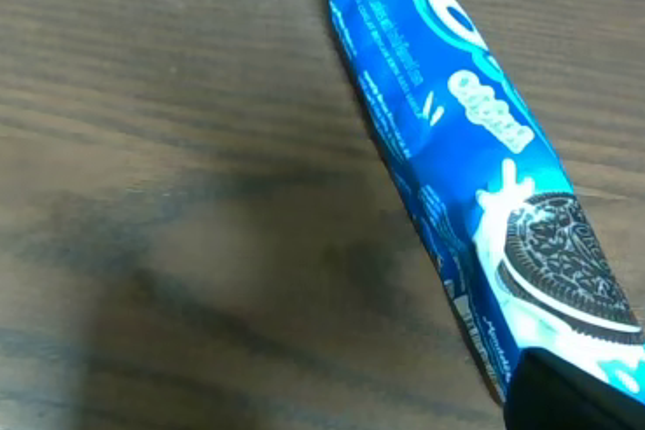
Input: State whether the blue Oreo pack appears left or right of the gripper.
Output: Right.
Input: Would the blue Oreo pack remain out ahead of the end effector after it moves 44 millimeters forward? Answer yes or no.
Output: Yes.
